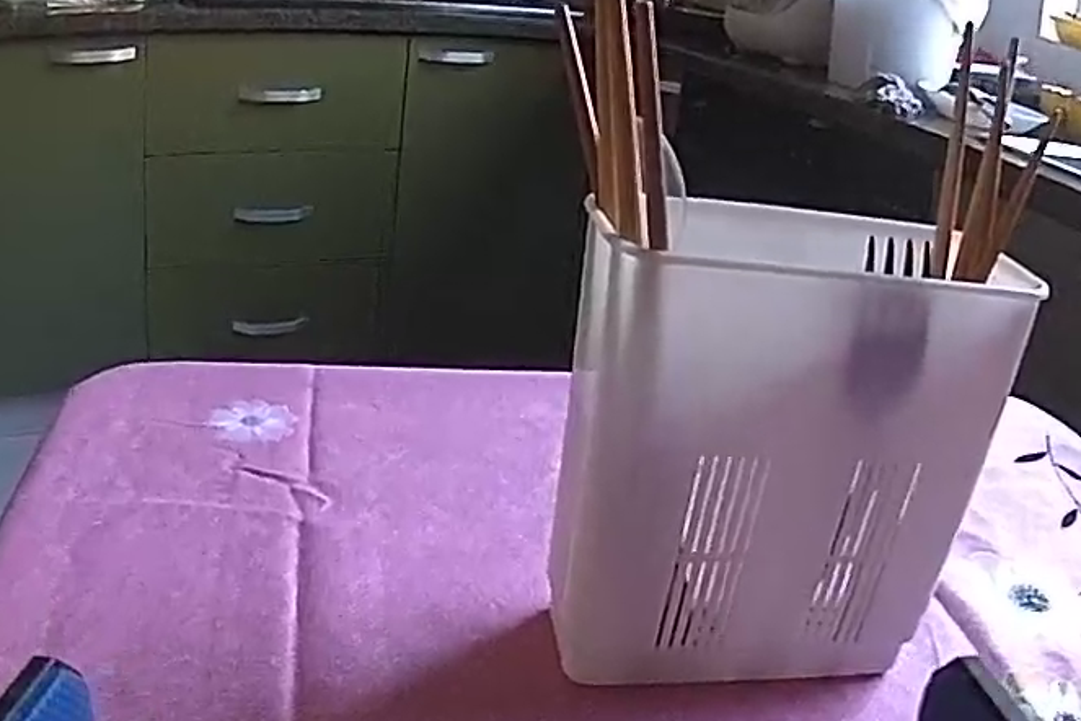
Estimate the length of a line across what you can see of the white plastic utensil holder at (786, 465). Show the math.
Real size ≈ 16.5 cm
Opposite edges: (764, 680), (821, 212)
Size in pixels = √((821 - 764)² + (680 - 212)²) = 471 px
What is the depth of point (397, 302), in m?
1.969
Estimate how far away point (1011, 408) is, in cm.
59.0
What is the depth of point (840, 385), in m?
0.286
